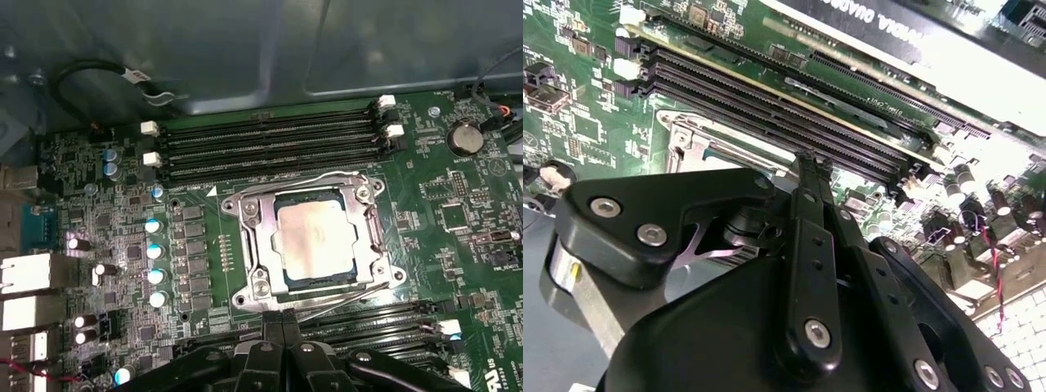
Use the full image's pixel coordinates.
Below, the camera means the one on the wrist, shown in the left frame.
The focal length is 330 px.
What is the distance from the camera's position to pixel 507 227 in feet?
0.663

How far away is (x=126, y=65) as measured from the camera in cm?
16.3

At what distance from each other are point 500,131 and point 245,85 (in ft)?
0.577

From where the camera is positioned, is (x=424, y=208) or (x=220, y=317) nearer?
(x=220, y=317)

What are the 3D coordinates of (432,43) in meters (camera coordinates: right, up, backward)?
(0.096, 0.086, -0.177)

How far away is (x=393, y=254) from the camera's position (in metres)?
0.194

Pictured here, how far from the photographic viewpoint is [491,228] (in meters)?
0.201

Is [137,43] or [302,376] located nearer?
[302,376]

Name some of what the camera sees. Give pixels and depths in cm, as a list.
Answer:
- thin lever (350,301): 18.4 cm
- cover (255,237): 18.9 cm

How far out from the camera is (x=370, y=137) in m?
0.207

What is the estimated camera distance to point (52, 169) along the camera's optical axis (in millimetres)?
196

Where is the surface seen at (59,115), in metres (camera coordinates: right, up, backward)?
(-0.115, 0.048, -0.184)

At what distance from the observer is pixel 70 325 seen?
176 mm

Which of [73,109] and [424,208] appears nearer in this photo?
[73,109]

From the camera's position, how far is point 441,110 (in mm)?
220

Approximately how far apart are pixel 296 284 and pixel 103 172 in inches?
5.32

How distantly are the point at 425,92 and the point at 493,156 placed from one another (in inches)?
2.44

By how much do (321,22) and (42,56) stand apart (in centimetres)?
12.8
